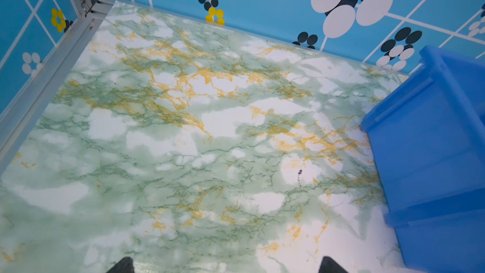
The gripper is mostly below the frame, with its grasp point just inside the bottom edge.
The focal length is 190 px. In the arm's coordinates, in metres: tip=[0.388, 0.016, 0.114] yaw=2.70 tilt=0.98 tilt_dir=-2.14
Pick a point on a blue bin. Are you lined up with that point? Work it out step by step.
Blue bin: pixel (424, 126)
Spot straight below the gripper: (203, 270)
Offset right in the picture ≈ 0.244 m
Offset up in the picture ≈ 0.134 m
Picture right, in the arm's axes = (cos(yaw), sin(yaw)) = (cos(2.70), sin(2.70)) = (-0.904, 0.427)
Picture up, in the arm's axes = (-sin(yaw), cos(yaw)) = (-0.427, -0.904)
Move = offset right * picture right + offset up * picture up = 0.244 * (-0.904, 0.427) + 0.134 * (-0.427, -0.904) = (-0.278, -0.017) m
New position = tip + move = (0.388, 0.016) + (-0.278, -0.017) = (0.110, -0.001) m
Distance to move = sqrt((-0.278)^2 + (-0.017)^2) = 0.279 m
Lined up (within 0.02 m)? 0.279 >= 0.02, so no
